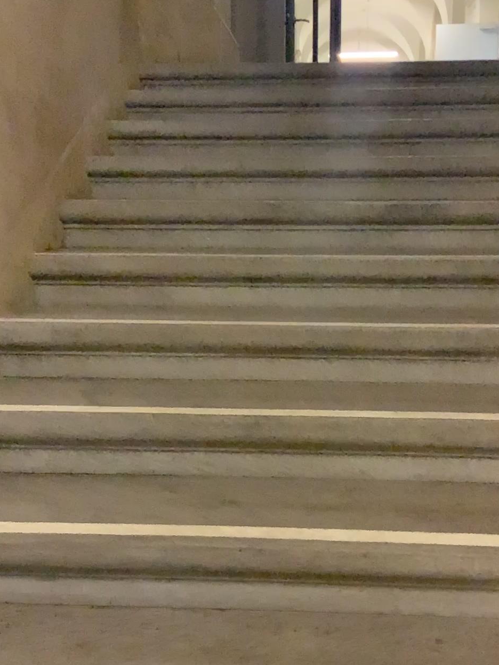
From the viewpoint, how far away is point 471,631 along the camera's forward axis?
1.55 meters

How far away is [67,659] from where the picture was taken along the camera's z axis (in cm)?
149

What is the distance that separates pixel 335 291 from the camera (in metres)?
2.44

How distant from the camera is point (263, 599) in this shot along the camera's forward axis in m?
1.64

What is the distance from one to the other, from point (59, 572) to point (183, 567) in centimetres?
26

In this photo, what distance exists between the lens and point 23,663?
1472 mm

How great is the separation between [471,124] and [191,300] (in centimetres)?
147

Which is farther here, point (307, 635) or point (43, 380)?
point (43, 380)

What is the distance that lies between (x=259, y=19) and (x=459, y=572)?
13.3 ft

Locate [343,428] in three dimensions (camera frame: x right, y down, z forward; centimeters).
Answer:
(21, 22, 192)

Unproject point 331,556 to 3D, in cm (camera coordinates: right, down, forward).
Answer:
(16, 42, 161)

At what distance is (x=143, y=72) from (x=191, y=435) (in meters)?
2.33

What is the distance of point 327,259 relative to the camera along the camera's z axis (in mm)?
2575

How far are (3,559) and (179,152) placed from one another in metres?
1.85

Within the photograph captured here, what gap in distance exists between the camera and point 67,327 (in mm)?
2335

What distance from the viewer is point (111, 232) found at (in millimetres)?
2735

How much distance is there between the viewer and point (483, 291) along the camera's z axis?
7.86 ft

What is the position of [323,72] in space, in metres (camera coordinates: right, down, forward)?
(0.34, -1.19, 3.85)

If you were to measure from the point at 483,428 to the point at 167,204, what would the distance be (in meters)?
1.41
